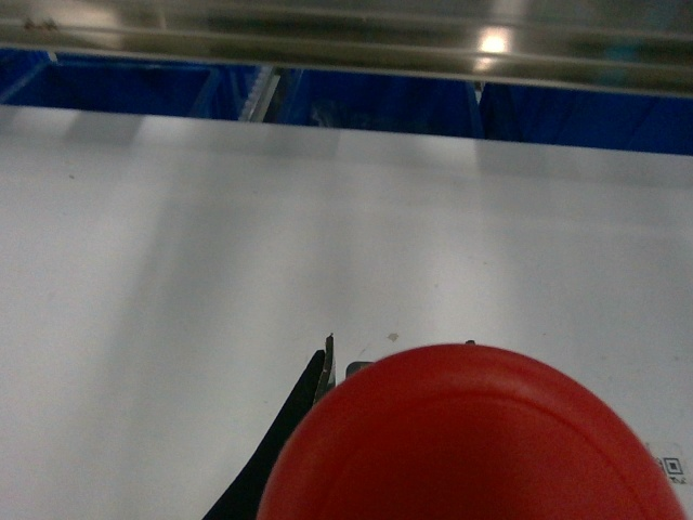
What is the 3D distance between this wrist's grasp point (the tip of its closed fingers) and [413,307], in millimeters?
172

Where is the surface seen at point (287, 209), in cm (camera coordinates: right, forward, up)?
(-4.7, 30.5, 4.2)

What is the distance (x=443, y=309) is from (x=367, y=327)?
0.049m

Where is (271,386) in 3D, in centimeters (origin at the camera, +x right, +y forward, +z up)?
(-4.6, 24.2, -6.5)

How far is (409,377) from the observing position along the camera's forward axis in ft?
0.238

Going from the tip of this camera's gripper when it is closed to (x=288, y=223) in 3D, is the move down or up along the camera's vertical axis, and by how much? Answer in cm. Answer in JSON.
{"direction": "up", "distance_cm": 5.4}

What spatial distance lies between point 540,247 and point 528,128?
1.469 ft

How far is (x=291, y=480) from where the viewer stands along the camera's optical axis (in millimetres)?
62

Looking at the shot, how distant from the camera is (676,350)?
0.851 ft

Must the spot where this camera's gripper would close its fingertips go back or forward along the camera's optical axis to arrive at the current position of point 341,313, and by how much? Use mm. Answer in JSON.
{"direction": "forward", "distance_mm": 166}

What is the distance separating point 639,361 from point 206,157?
32.3 centimetres

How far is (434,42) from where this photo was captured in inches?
9.45

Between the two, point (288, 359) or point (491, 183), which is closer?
point (288, 359)

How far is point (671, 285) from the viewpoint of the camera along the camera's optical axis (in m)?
0.282

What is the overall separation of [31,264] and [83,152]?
0.332 feet

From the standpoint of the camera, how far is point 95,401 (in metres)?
0.235

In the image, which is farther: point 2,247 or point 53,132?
point 53,132

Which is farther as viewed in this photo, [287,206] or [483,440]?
[287,206]

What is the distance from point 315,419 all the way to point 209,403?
0.184m

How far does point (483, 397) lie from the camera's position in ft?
0.255

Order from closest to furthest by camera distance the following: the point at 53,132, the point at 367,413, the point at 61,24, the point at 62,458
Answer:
the point at 367,413 → the point at 62,458 → the point at 61,24 → the point at 53,132

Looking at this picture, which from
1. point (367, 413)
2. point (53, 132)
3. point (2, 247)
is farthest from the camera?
point (53, 132)

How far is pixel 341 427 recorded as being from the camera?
7.0 centimetres

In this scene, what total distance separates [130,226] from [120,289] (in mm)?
49

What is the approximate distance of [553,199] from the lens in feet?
1.037

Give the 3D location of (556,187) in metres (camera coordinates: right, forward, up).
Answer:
(0.150, 0.322, 0.061)

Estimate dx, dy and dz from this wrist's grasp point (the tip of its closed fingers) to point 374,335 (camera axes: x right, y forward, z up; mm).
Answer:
(3, 159, -17)
